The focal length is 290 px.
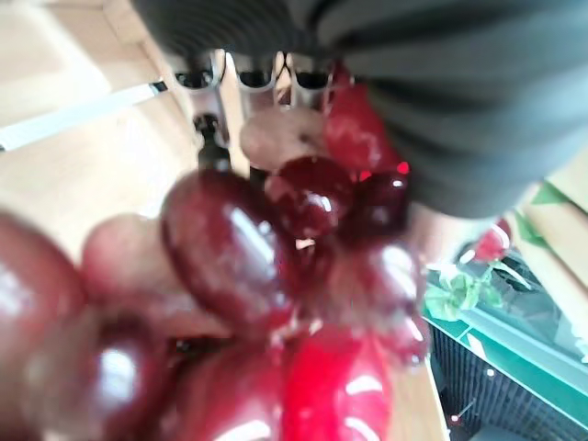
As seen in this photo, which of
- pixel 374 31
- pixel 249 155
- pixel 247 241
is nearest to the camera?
pixel 374 31

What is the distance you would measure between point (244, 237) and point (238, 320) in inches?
0.83

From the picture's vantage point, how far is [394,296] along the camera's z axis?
0.075 metres

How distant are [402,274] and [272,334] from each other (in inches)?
1.50

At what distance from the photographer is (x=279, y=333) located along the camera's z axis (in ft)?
0.253

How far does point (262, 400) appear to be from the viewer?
67 millimetres

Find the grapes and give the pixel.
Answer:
[239,304]

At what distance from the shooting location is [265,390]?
0.068 meters

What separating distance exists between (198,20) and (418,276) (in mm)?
89

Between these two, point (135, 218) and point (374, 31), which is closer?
point (374, 31)

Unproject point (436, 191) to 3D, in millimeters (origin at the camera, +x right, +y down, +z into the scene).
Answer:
(33, -11, 68)

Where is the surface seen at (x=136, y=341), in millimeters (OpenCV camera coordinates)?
(-36, 23, 64)

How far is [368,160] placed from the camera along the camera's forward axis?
0.084m

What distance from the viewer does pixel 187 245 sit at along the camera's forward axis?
0.070 meters

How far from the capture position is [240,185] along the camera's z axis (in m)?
0.073

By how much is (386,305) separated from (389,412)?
0.030 meters

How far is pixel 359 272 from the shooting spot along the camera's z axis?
0.077m

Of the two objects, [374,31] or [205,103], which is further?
[205,103]
